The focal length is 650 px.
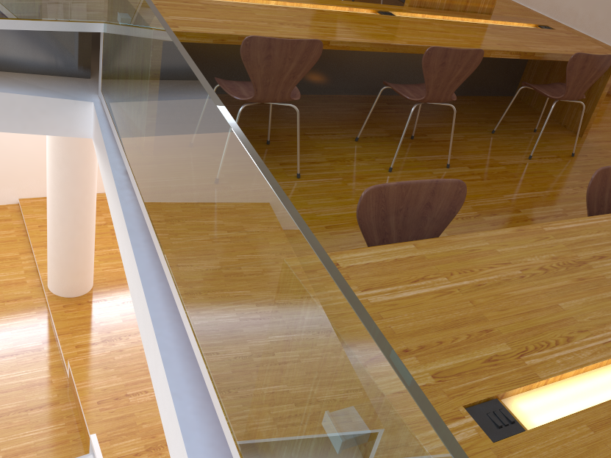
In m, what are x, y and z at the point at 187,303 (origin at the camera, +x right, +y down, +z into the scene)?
(-0.39, 0.25, 2.21)

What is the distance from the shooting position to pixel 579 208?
3.59 m

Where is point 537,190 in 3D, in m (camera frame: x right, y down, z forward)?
(1.33, -0.22, 3.68)

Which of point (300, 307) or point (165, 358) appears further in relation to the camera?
point (165, 358)

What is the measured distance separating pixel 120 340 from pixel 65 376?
1.97 feet

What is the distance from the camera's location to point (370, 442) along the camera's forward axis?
1.14 metres

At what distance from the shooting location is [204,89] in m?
1.91

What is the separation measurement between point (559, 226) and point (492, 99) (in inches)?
125

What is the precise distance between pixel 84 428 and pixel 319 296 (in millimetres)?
4549

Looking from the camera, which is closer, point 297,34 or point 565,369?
point 565,369

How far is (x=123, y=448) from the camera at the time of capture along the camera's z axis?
5.01m

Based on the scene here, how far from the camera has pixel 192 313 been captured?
217cm

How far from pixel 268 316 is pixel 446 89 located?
2.21m

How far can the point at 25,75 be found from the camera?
3587 mm

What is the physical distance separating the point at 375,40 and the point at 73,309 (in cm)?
434

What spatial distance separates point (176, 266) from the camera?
2316 mm

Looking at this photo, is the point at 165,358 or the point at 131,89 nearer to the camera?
the point at 165,358

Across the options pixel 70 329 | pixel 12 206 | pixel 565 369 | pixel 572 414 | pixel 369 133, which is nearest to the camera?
pixel 572 414

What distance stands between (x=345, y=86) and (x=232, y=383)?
2881 millimetres

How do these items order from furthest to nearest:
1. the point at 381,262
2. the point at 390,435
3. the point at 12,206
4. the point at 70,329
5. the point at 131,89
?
1. the point at 12,206
2. the point at 70,329
3. the point at 131,89
4. the point at 381,262
5. the point at 390,435

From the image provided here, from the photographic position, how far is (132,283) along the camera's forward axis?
282cm

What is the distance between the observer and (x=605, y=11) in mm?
5750

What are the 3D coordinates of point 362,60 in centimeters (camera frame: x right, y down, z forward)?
(37, -110, 425)
